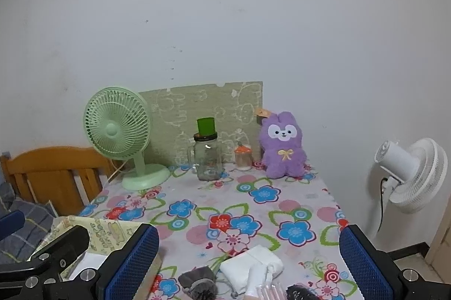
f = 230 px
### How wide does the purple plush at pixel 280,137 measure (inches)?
about 4.7 in

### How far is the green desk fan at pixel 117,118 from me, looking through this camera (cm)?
about 52.4 cm

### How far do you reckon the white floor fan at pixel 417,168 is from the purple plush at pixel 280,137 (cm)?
about 49.7 cm

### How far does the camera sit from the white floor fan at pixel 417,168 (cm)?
about 62.3 cm

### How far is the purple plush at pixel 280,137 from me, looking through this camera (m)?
about 0.686 m

